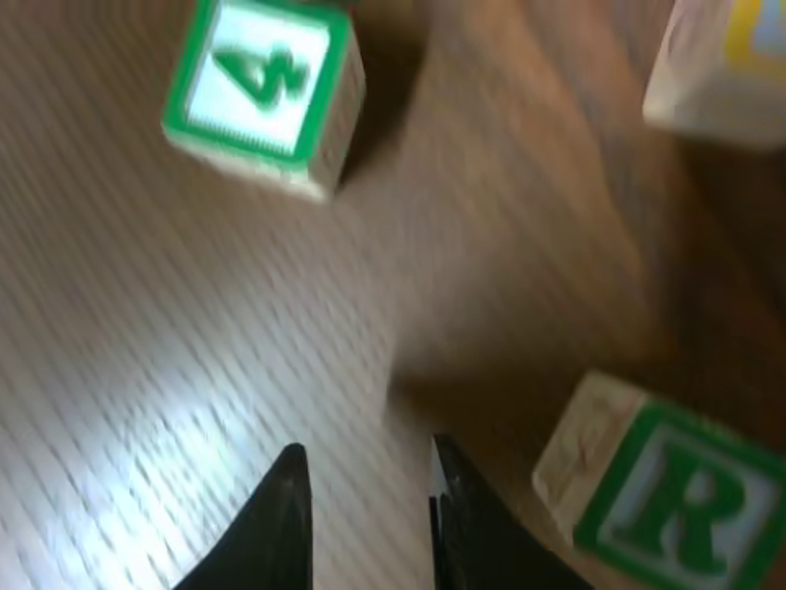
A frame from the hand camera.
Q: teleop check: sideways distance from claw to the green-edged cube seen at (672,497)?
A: right: 5.4 centimetres
